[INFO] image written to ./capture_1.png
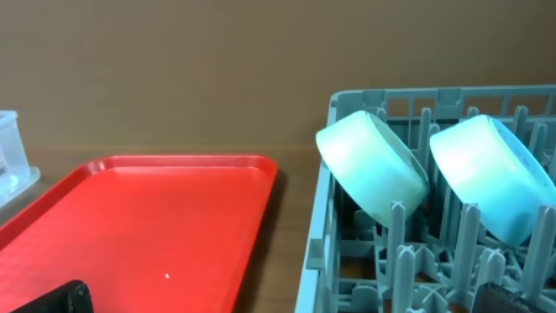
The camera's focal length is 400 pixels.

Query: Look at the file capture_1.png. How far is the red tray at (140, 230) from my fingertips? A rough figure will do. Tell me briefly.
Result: The fingertips are 39 cm from the red tray at (140, 230).
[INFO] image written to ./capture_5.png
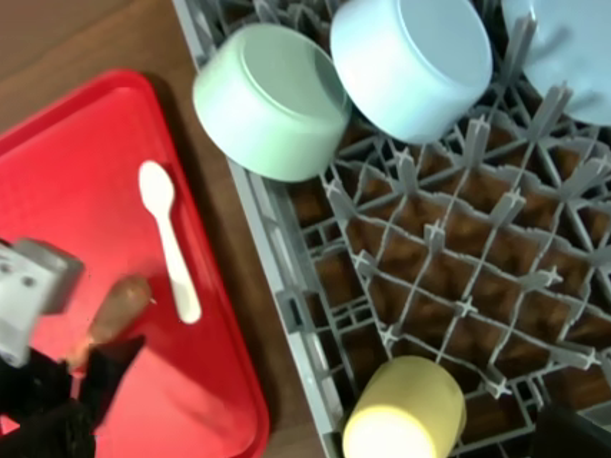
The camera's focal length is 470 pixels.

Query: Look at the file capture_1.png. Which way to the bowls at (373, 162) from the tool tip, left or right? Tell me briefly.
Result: I'm going with right.
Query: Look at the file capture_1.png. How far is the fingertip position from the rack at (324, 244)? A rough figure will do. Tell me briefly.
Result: Approximately 17 cm.
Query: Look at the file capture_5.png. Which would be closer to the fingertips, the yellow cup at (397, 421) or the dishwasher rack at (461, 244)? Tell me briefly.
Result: The yellow cup is the nearer one.
